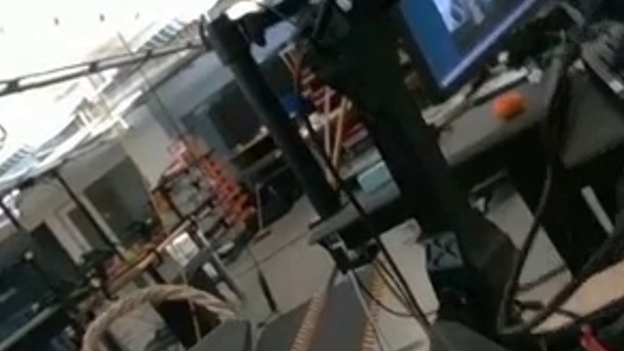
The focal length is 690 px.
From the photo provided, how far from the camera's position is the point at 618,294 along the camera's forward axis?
0.703 metres

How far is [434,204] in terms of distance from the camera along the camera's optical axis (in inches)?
24.16

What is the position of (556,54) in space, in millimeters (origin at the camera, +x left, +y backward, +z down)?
(-422, -1238, -207)

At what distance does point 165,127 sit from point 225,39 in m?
4.032

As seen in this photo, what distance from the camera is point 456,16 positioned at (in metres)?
1.047

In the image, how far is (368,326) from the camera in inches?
131.35

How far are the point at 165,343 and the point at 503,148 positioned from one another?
379.9cm

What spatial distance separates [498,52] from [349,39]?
62.7cm

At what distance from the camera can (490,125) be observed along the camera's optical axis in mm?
1078

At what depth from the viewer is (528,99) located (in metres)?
1.092

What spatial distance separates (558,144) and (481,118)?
136mm

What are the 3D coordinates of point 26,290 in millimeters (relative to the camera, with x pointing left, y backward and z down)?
(1681, -3947, 672)

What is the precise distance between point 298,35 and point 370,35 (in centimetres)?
6.1

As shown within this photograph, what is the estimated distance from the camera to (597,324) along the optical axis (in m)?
0.654

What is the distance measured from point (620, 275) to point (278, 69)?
2.148 feet

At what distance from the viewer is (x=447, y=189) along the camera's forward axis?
2.029 feet

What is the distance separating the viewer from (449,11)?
40.69 inches

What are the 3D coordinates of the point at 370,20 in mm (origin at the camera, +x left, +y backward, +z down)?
(-46, -571, -123)
